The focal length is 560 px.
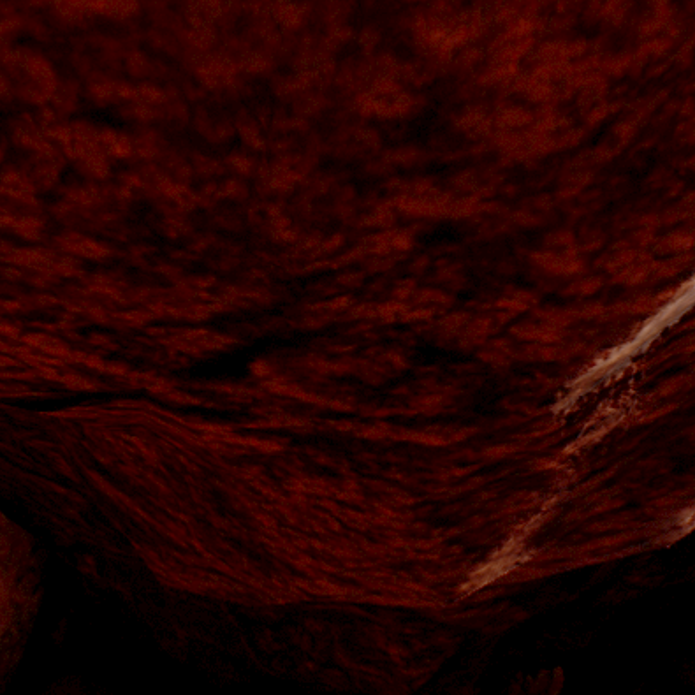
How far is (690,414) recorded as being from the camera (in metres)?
2.93

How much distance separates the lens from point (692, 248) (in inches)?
69.1

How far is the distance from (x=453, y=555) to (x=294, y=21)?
2709 mm

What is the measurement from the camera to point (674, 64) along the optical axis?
137cm

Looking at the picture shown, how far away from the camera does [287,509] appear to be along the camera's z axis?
2.94m

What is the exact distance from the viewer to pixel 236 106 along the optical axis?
124 centimetres

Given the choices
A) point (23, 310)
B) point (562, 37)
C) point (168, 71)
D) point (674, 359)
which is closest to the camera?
point (168, 71)

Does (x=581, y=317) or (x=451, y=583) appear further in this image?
(x=451, y=583)

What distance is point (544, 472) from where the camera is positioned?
2710mm

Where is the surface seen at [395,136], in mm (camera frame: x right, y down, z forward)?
(109, -511, 1339)

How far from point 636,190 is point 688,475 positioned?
2.34 metres

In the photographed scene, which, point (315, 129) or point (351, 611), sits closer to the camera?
point (315, 129)

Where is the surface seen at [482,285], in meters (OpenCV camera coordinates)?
(0.41, -0.20, 1.78)

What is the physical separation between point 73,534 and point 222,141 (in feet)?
19.9

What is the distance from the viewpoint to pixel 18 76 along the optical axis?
117cm

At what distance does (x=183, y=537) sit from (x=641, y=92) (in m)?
3.37

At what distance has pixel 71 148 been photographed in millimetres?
1281

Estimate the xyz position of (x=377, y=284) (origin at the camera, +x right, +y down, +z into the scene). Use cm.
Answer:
(8, -20, 171)

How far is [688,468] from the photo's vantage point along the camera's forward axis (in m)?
3.30

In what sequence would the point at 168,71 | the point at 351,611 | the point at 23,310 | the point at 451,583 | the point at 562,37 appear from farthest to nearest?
the point at 351,611 → the point at 451,583 → the point at 23,310 → the point at 562,37 → the point at 168,71

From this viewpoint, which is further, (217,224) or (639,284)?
(639,284)

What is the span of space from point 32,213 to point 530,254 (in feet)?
4.58

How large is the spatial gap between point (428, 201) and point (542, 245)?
1.31 ft
